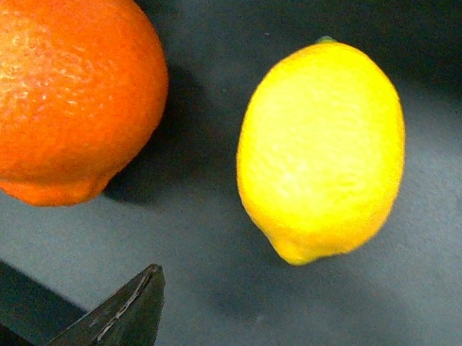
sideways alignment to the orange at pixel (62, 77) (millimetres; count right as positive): -75
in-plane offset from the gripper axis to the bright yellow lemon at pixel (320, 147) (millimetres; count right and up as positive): (3, 27)
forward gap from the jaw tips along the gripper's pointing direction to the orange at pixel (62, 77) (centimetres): 4.0
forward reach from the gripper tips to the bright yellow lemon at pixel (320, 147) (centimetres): 2.6
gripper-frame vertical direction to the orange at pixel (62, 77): up
